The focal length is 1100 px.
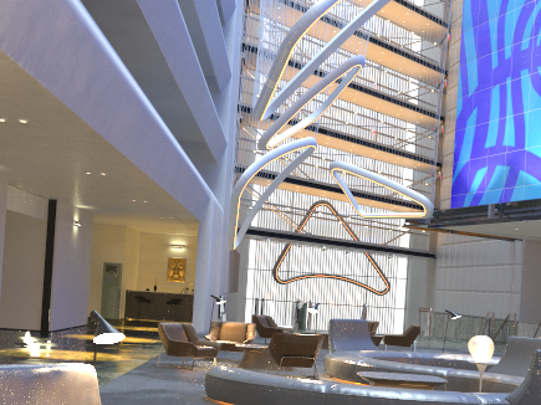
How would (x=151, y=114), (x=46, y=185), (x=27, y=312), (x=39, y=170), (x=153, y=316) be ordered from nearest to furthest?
(x=151, y=114) < (x=39, y=170) < (x=46, y=185) < (x=27, y=312) < (x=153, y=316)

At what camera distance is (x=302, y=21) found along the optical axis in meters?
25.7

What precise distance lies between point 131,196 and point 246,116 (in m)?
22.2

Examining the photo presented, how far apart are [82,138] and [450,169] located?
4629 cm

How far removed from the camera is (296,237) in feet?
165

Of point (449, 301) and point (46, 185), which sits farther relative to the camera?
point (449, 301)

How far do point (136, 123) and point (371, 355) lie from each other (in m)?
6.37

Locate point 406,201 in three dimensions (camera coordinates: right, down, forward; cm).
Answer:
(718, 0, 5897)

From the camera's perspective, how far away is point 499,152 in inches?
1575

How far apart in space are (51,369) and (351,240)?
48.7 meters

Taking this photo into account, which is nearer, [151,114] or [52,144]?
[52,144]

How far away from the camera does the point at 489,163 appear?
4067cm

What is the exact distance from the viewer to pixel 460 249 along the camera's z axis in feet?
188

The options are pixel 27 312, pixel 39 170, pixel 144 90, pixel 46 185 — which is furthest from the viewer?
pixel 144 90

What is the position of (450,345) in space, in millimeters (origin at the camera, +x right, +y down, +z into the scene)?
(5791, 4625, 35421)

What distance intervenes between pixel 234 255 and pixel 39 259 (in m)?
23.4

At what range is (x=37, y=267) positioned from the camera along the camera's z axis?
28332 mm

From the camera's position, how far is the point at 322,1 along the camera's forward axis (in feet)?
84.4

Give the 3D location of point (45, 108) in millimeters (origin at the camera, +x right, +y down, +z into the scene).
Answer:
(-2678, -1112, 13122)

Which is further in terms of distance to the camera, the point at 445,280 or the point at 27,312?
the point at 445,280

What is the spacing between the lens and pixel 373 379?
14529mm

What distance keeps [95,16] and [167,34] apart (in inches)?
73.4

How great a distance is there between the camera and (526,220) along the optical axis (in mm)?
36239
